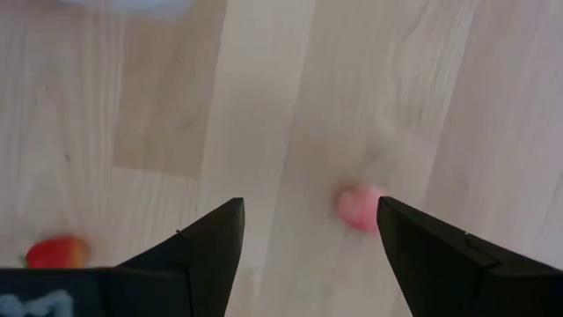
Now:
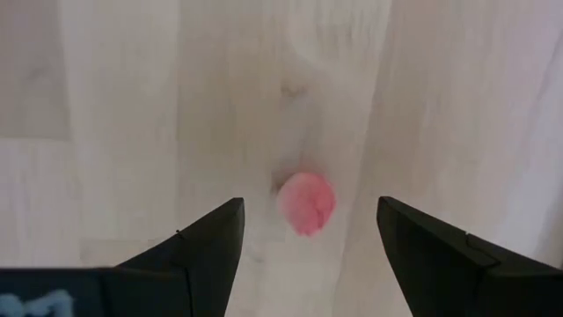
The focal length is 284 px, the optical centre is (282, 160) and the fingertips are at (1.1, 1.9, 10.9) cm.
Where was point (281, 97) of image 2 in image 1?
[365, 155]
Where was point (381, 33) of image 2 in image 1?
[443, 115]
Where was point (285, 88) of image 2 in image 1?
[367, 149]
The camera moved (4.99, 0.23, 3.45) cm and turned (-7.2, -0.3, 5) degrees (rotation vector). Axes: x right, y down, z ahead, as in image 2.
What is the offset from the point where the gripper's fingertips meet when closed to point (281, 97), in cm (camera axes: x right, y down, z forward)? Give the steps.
Same point in image 1: (365, 155)
Lens distortion: small
Without the rotation = (365, 155) rotated by (7.2, 0.3, -5) degrees = (365, 112)
Parallax in x = 365 - 281 = 84 px
Pixels from centre = 365 - 282 = 83 px
Depth = (focal length · move right - pixels from centre · move ahead) / parallax = (284 · 4.99 - 83 · 3.45) / 84 = (1417.16 - 286.35) / 84 = 1130.81 / 84 = 13.5 cm
Right of the camera = (x - centre x) · depth / focal length = (281 - 282) · 13.5 / 284 = 0.0 cm
Down from the camera = (y - centre y) · depth / focal length = (97 - 160) · 13.5 / 284 = -3.0 cm
From the fingertips = (right, down, depth) - fingertips = (0.0, -3.0, 13.5) - (1.1, 1.9, 10.9) = (-1.1, -4.9, 2.6) cm
Between the fingers? no
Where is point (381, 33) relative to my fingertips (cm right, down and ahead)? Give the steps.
Same point in image 1: (443, 115)
Lens distortion: small
Without the rotation = (443, 115) rotated by (7.2, 0.3, -5) degrees = (444, 63)
Parallax in x = 444 - 381 = 63 px
Pixels from centre = 444 - 282 = 162 px
Depth = (focal length · move right - pixels from centre · move ahead) / parallax = (284 · 4.99 - 162 · 3.45) / 63 = (1417.16 - 558.9) / 63 = 858.26 / 63 = 13.6 cm
Right of the camera = (x - centre x) · depth / focal length = (381 - 282) · 13.6 / 284 = 4.7 cm
Down from the camera = (y - centre y) · depth / focal length = (33 - 160) · 13.6 / 284 = -6.1 cm
From the fingertips = (right, down, depth) - fingertips = (4.7, -6.1, 13.6) - (1.1, 1.9, 10.9) = (3.6, -8.0, 2.7) cm
Between the fingers? no
